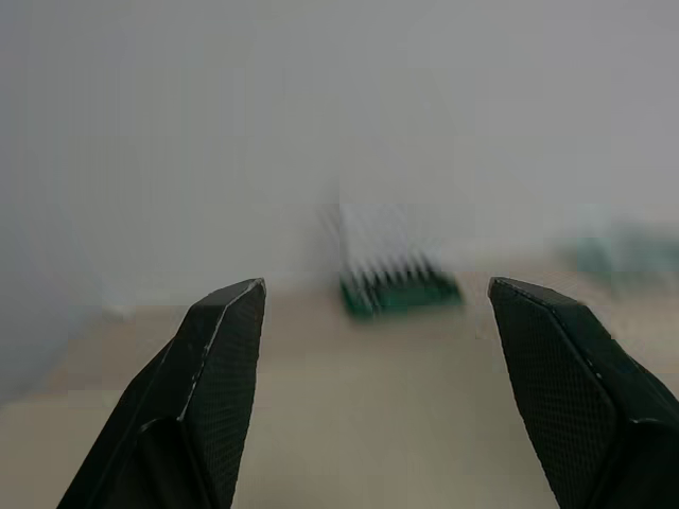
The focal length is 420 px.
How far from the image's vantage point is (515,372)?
9.2cm

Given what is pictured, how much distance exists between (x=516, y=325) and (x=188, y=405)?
0.07 m

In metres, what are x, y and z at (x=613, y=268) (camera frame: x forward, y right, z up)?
(0.563, 0.373, -0.017)

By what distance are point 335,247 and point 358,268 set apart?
0.162ft

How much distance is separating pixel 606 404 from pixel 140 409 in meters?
0.07

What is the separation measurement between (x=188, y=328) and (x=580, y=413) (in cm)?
6.5

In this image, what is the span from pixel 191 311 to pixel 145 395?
1.8 cm

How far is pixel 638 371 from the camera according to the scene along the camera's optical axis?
62mm

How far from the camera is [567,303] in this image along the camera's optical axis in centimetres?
7.7

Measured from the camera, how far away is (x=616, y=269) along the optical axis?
0.56 metres

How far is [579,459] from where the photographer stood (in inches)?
2.59

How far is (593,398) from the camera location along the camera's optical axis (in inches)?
2.44

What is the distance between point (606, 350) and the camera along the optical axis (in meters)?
0.07

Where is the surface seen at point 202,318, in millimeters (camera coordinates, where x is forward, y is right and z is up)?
(73, -24, -11)

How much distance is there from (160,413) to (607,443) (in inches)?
2.51

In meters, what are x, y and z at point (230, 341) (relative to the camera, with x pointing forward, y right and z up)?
(0.076, -0.020, -0.015)

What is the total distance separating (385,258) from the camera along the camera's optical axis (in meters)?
0.64

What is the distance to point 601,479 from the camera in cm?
6.1
